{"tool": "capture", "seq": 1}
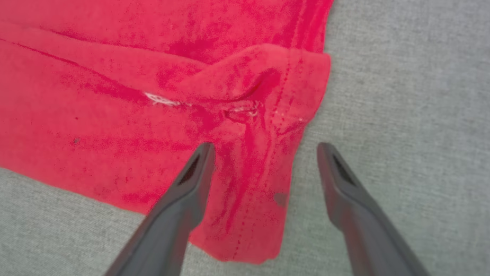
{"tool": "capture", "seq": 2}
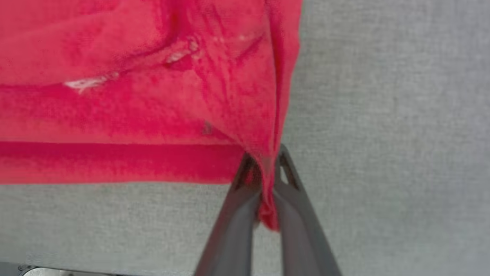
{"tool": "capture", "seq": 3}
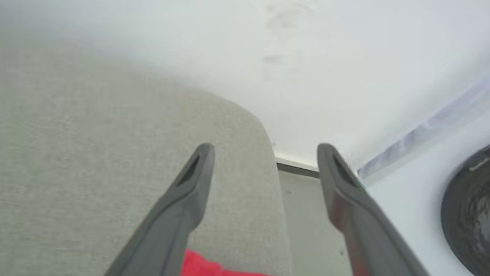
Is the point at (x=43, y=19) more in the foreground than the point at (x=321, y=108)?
yes
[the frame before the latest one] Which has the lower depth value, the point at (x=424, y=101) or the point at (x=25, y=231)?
the point at (x=424, y=101)
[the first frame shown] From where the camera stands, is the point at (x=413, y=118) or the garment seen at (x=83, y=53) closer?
the point at (x=413, y=118)
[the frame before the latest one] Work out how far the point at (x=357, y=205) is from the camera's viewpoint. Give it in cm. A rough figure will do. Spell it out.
fourteen centimetres
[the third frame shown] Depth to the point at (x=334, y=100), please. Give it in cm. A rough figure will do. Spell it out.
sixty-three centimetres
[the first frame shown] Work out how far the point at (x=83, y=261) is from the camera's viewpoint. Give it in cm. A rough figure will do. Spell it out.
fourteen centimetres
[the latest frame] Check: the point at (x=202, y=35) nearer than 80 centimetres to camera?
yes
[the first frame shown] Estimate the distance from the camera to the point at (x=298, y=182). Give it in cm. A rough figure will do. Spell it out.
thirteen centimetres
